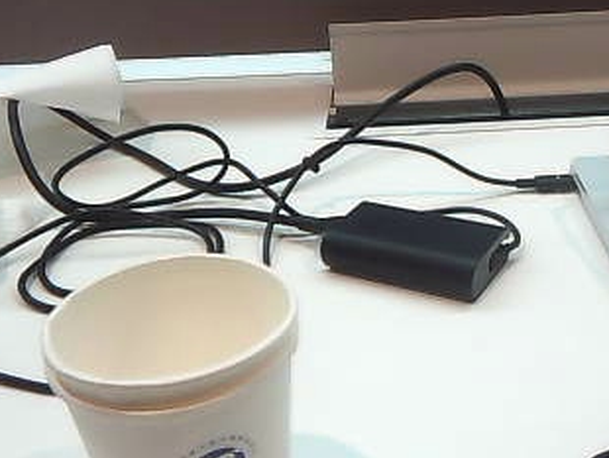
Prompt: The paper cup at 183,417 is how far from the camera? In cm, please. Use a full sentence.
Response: The camera is separated from the paper cup at 183,417 by 25.5 cm.

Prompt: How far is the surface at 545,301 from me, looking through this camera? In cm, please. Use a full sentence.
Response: From the lens, the surface at 545,301 is about 43.3 cm away.

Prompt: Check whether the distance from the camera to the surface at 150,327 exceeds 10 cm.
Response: yes

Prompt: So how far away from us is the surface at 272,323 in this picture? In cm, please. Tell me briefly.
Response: The depth at the surface at 272,323 is 28.9 cm.

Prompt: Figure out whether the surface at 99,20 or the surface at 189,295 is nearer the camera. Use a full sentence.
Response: Of the surface at 189,295 and the surface at 99,20, the shallower in depth is the surface at 189,295.

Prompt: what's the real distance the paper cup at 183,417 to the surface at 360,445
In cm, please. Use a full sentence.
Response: In the real scene, the paper cup at 183,417 and the surface at 360,445 are separated by 12.1 cm, point to point.

